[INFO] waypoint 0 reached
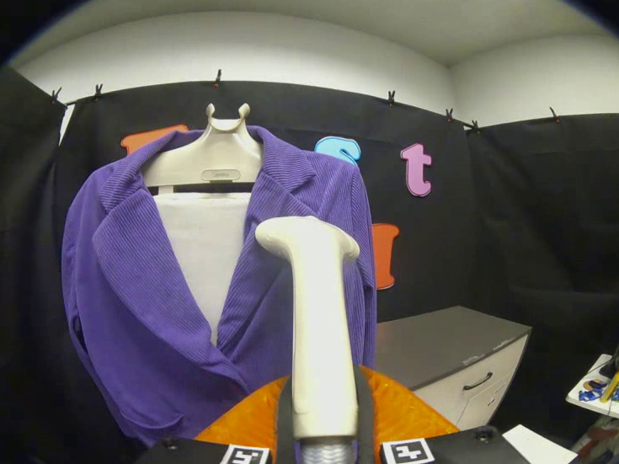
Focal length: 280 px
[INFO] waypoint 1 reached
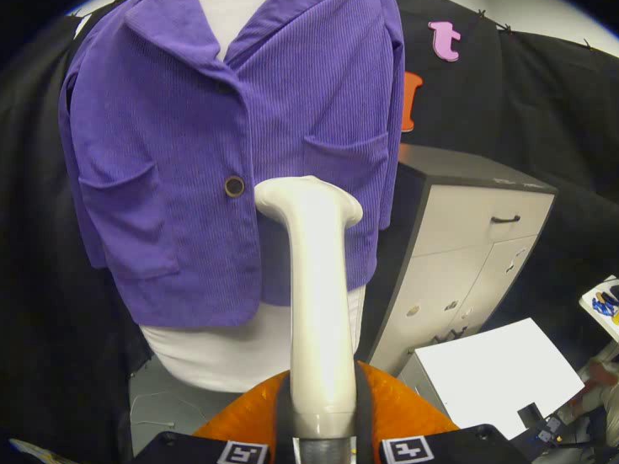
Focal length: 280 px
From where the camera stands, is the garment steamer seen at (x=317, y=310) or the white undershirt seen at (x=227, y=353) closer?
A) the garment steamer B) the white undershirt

A

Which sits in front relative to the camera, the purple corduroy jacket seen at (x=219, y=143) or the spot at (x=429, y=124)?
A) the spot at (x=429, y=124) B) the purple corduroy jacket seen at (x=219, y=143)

B

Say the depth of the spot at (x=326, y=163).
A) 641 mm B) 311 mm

B

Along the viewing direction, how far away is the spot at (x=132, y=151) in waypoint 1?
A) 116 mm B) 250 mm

B

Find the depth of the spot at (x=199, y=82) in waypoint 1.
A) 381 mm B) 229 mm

B

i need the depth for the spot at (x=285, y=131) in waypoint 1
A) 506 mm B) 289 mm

B

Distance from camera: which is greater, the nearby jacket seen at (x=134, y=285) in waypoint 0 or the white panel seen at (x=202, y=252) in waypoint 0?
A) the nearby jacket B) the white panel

B

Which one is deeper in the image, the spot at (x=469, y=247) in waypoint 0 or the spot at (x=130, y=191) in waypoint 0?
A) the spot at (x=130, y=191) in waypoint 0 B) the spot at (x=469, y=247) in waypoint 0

B

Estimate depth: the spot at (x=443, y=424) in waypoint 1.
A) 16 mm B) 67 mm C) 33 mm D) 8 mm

B

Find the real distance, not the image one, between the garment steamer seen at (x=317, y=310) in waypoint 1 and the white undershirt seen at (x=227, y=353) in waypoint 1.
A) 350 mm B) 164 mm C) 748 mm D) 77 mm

A

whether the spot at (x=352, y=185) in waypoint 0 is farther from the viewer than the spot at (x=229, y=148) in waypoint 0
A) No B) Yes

B

